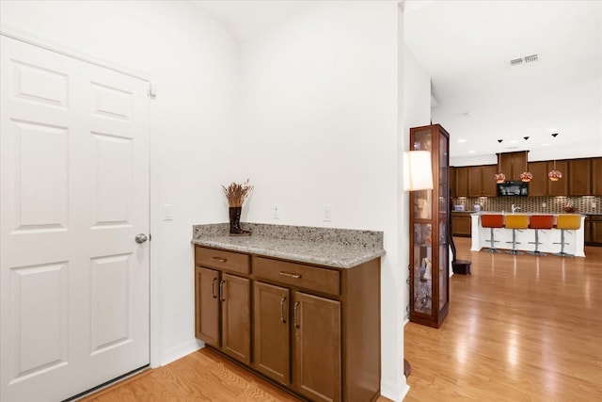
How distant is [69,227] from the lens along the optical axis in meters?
1.86

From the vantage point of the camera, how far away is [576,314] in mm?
3346

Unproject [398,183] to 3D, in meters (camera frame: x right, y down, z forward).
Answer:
(0.67, -0.12, 1.97)

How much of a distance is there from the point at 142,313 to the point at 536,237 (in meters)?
8.78

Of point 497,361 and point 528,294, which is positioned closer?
point 497,361

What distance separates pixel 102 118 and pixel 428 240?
319cm

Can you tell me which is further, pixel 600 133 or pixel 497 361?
pixel 600 133

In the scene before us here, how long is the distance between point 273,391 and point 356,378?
25.5 inches

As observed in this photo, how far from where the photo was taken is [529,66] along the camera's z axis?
11.7ft

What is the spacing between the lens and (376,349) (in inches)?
75.9

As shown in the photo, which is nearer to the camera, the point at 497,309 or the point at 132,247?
the point at 132,247

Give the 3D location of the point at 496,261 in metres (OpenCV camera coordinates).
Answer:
(4.25, 1.31, 6.27)

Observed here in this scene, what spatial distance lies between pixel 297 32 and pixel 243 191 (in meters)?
1.50

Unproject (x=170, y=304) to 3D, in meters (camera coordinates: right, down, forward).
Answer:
(-1.07, 0.85, 2.37)

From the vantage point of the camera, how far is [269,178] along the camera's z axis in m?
2.72

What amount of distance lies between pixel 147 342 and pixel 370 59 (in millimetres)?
2705

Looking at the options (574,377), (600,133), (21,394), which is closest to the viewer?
(21,394)

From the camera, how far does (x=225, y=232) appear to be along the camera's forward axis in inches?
110

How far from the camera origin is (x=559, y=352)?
2.51 meters

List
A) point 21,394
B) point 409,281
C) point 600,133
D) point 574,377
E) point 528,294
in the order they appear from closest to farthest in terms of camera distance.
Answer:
1. point 21,394
2. point 574,377
3. point 409,281
4. point 528,294
5. point 600,133

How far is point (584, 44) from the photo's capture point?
308 centimetres

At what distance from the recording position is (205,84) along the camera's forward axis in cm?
263

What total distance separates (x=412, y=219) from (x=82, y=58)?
319 centimetres
